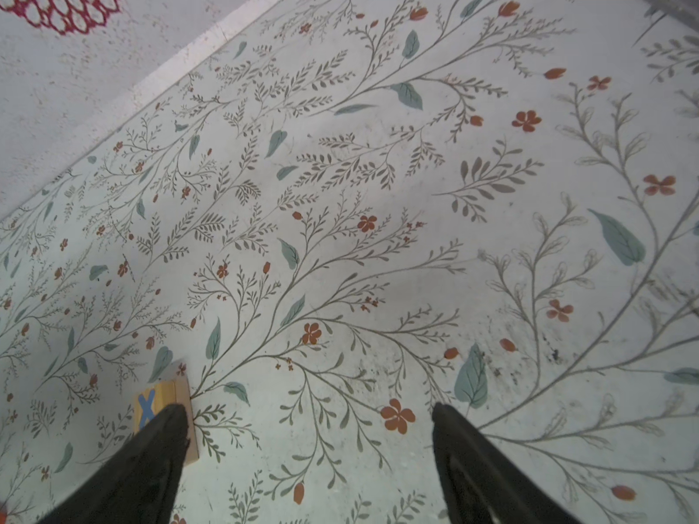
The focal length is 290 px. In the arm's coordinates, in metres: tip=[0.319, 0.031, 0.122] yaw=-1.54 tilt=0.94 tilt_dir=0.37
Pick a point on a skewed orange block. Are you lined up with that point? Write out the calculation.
Skewed orange block: pixel (171, 391)
Going straight down, the gripper lands at: (379, 405)
Error right in the picture ≈ -0.157 m
Error up in the picture ≈ 0.007 m
Picture right, in the arm's axes = (cos(yaw), sin(yaw)) = (cos(-1.54), sin(-1.54)) = (0.031, -1.000)
Picture up, in the arm's axes = (-sin(yaw), cos(yaw)) = (1.000, 0.031)
Move = error right · picture right + error up · picture up = -0.157 · (0.031, -1.000) + 0.007 · (1.000, 0.031) = (0.002, 0.157) m
New position = tip + move = (0.319, 0.031) + (0.002, 0.157) = (0.321, 0.188) m
Distance to move = √(0.002² + 0.157²) = 0.157 m
Lined up (within 0.02 m)? 0.157 ≥ 0.02, so no
